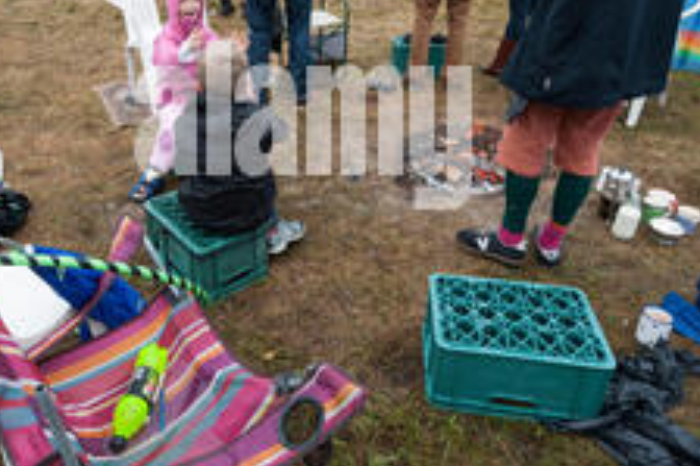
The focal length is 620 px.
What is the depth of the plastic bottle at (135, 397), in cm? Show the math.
Endpoints: (162, 345), (116, 451)
True size: about 35.3 cm
Size in the image = sqrt((162 - 116)^2 + (451 - 345)^2) = 116 px
Distance = focal length * true size / size in the image = 620 * 35.3 / 116 = 188.7 cm
